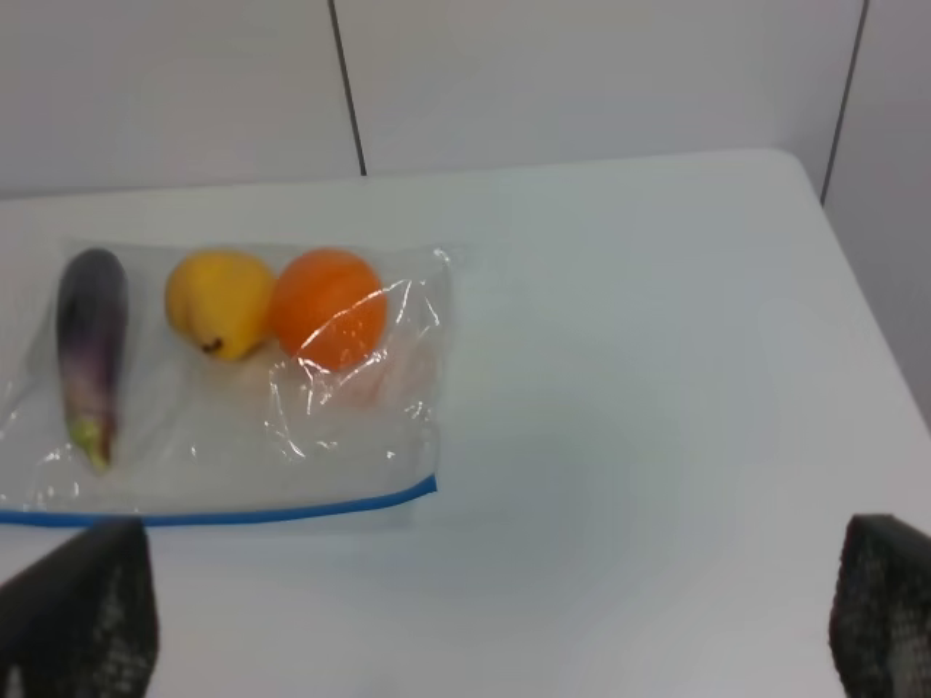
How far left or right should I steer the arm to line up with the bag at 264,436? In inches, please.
Left 4.9in
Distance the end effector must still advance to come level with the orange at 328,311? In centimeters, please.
41.9cm
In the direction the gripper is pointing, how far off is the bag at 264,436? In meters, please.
0.373m
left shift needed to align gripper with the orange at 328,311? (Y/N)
Y
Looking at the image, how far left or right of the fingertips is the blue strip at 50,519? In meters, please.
Left 0.234m
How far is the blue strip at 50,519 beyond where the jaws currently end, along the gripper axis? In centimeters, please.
32.5cm
